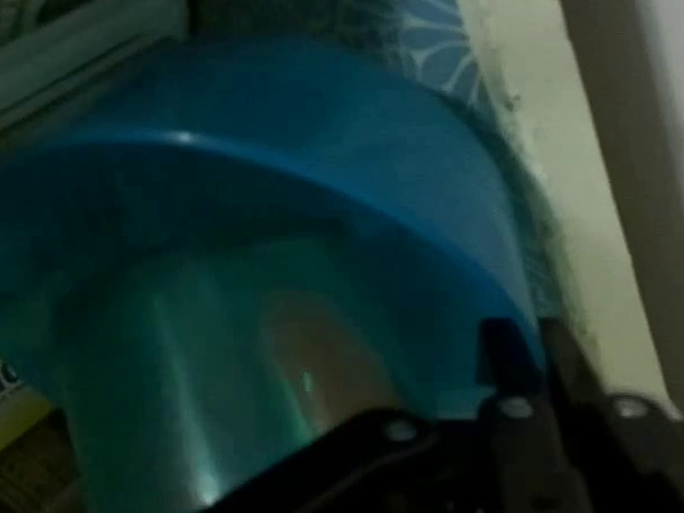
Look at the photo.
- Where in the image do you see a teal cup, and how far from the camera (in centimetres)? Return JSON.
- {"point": [179, 374], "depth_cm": 16}
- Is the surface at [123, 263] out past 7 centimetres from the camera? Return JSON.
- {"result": true}
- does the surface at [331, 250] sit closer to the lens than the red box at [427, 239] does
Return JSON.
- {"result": null}
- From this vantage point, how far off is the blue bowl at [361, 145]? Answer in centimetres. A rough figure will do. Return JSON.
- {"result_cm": 14}
